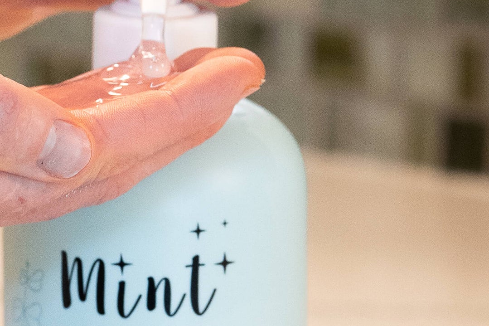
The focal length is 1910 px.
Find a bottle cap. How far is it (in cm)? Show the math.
Location: (129, 25)
Edge pixels: (93, 29), (216, 16)
Size in pixels = √((216 - 93)² + (29 - 16)²) = 124 px
True size ≈ 3.0 cm
Distance = focal length · true size / size in pixels = 1910 · 3.0 / 124 = 46.2 cm
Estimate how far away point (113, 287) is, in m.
0.450
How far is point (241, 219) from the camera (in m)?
0.451
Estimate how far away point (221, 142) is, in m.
0.450
